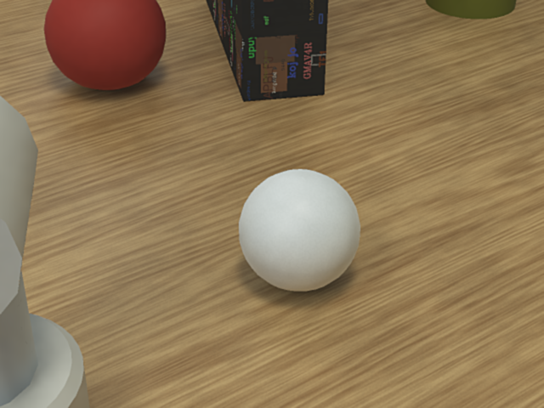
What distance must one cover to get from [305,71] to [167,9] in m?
0.186

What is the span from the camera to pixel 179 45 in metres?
0.683

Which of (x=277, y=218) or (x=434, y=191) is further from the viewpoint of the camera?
(x=434, y=191)

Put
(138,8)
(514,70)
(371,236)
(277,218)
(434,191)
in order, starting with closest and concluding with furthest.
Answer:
(277,218) → (371,236) → (434,191) → (138,8) → (514,70)

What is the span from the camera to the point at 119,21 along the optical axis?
1.886 feet

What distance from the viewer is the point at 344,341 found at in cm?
41.4

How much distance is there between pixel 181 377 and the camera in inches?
15.51

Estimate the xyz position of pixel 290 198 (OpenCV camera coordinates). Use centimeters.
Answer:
(0.8, -0.2, 41.2)

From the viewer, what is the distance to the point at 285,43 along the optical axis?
590mm

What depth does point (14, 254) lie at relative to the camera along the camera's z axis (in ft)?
0.923

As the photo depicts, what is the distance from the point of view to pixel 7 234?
0.909 ft

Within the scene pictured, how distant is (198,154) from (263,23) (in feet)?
0.315

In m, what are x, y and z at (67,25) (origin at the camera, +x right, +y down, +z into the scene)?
(-0.126, -0.111, 0.576)

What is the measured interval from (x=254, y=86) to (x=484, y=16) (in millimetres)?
228

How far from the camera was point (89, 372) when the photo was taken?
0.396 metres

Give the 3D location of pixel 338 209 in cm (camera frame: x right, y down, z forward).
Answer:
(3.0, 0.2, 41.6)

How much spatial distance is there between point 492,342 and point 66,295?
0.647 ft

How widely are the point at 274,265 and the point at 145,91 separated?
244mm

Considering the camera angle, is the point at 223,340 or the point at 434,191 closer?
the point at 223,340

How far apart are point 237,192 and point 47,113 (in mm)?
154

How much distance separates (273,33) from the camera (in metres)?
0.585

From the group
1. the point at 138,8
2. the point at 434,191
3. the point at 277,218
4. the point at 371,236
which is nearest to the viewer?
the point at 277,218
